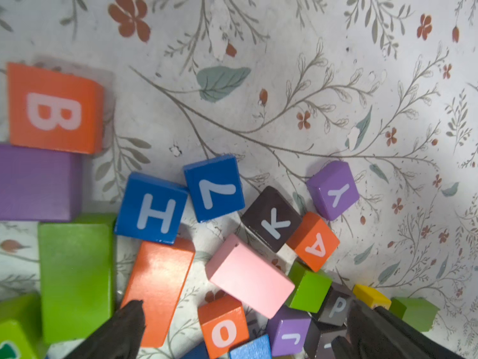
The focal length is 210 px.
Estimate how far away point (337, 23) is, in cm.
14.0
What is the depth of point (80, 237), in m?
0.10
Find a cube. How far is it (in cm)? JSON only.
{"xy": [56, 102], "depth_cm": 8.9}
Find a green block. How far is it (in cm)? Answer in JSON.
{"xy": [75, 245], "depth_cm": 10.1}
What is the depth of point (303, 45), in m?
0.14
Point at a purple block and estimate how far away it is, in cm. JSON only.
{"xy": [30, 180], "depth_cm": 9.1}
